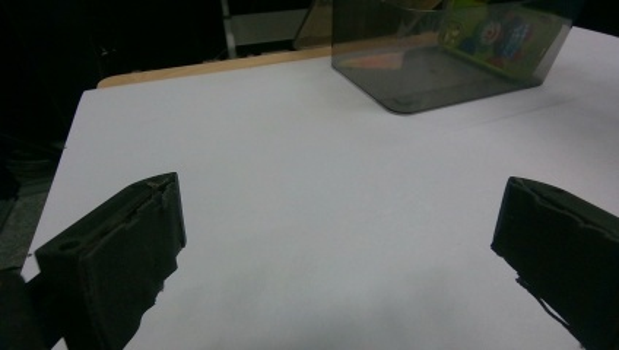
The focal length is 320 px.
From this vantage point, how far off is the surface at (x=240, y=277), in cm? approximately 18 cm
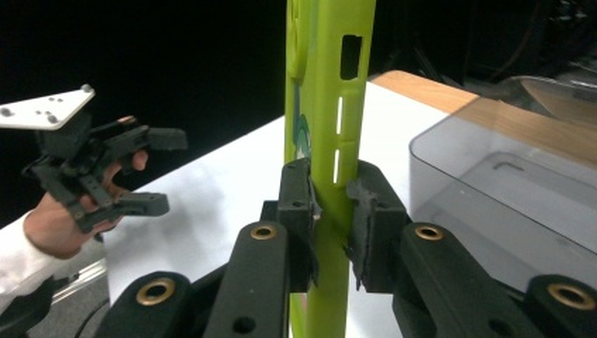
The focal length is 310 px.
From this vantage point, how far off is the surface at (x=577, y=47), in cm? approximately 146 cm
